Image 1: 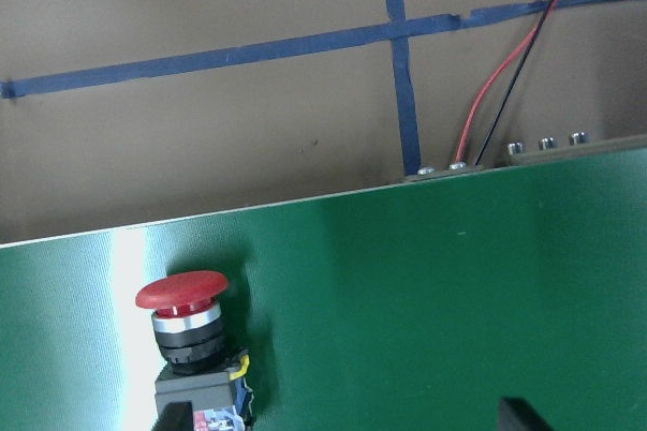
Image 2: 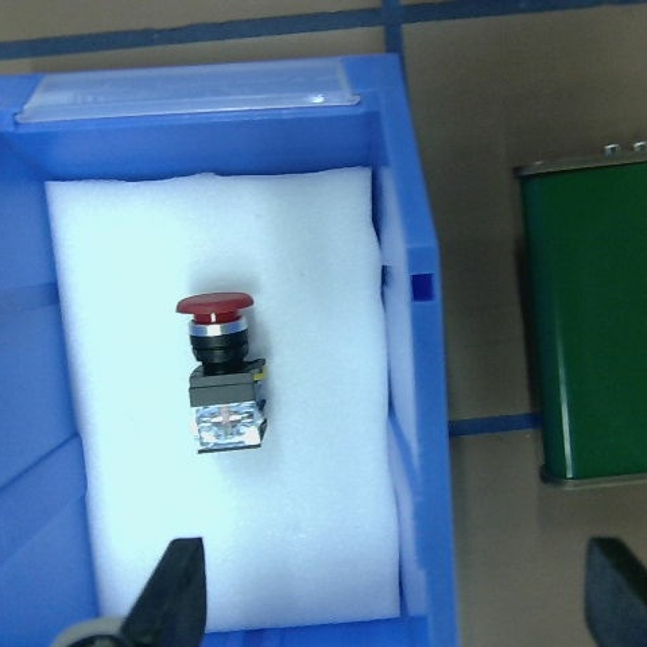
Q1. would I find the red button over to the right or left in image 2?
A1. left

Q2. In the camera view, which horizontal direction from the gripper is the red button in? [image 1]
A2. left

